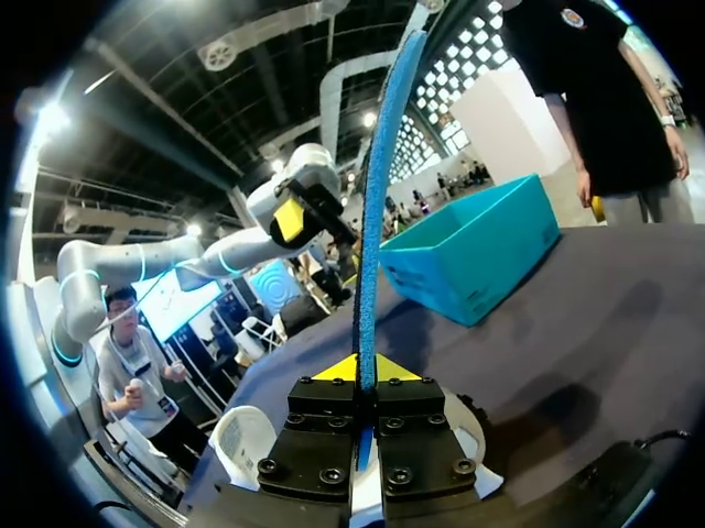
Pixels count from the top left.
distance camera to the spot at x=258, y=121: 470.5 cm.
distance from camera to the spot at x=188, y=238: 56.6 cm.
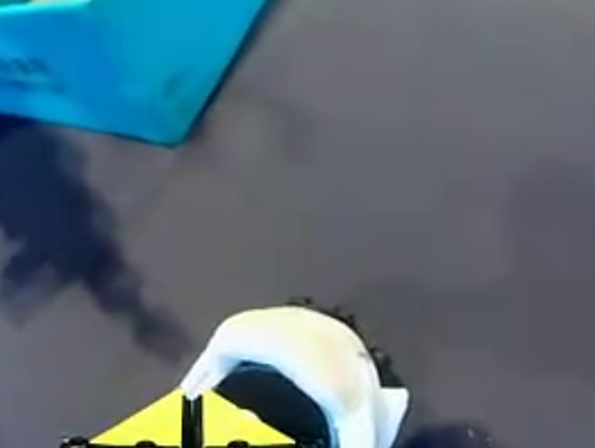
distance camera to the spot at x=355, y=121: 32.1 cm.
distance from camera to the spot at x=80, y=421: 25.6 cm.
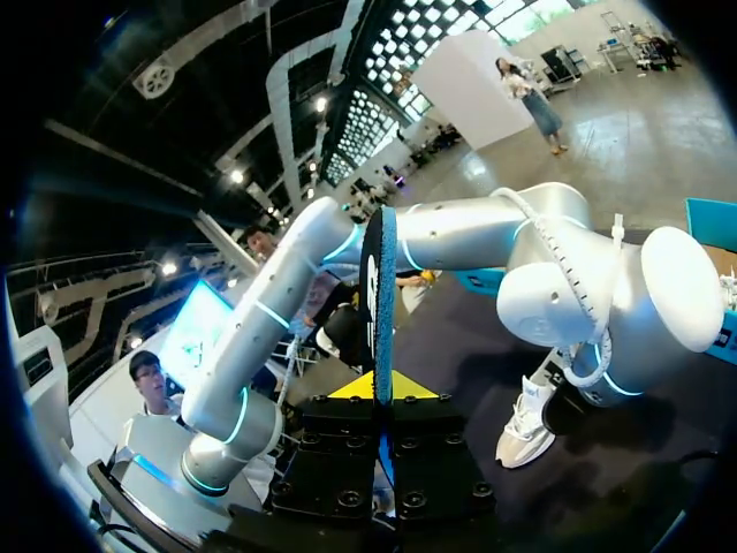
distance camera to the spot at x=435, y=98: 481.0 cm.
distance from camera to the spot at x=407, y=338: 98.3 cm.
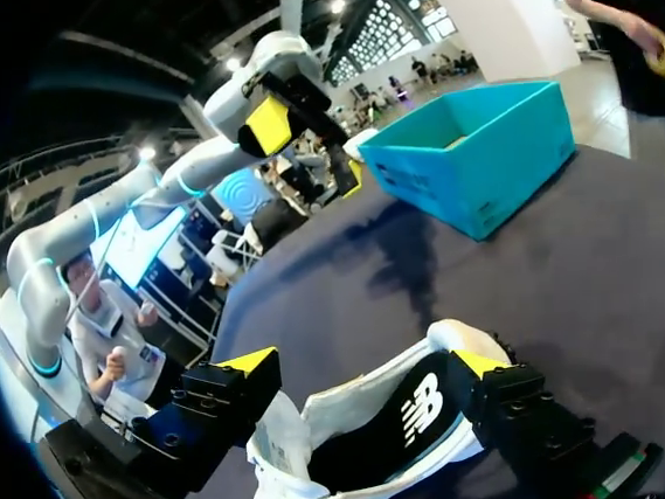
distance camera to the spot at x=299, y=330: 41.7 cm.
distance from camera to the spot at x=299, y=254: 67.4 cm.
